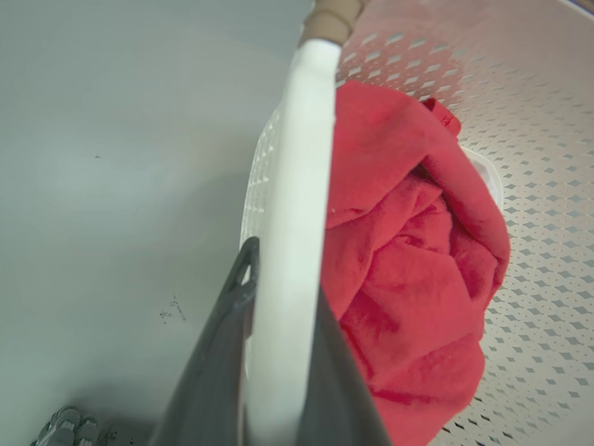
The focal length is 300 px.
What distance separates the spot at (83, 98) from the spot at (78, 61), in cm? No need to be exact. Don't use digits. four centimetres
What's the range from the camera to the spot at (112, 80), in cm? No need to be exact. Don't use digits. twenty-nine centimetres
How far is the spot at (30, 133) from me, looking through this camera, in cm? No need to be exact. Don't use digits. twenty-six centimetres
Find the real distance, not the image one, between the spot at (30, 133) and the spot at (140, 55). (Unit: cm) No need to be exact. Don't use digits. thirteen centimetres
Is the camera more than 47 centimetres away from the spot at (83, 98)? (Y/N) N
